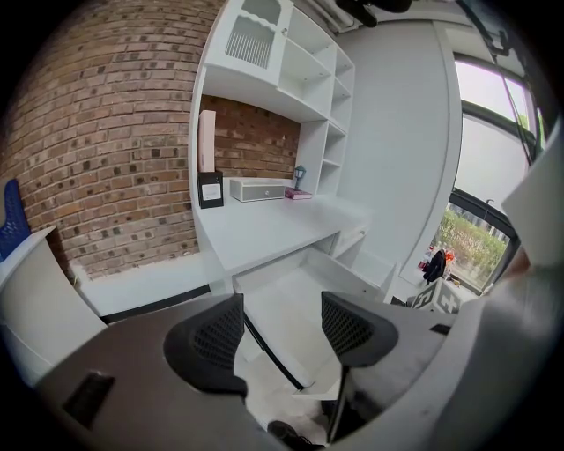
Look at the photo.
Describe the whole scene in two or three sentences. A white desk with an attached hutch of shelves and cabinets stands against a brick wall, and a wide drawer beneath the desktop is pulled open. A few items, including a black box and a small grey-and-white drawer unit, sit on the desk, while tall windows on the right look out on greenery. The dark jaws of a gripper fill the foreground.
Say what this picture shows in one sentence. A wide-angle view from a gripper shows a white desk with shelves and an open drawer, set in a room with a brick wall and large windows.
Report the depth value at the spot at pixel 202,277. 81.9 cm
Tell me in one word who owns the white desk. Unknown
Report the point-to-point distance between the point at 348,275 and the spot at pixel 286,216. 29.7 cm
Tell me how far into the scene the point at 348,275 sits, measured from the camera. 41.4 cm
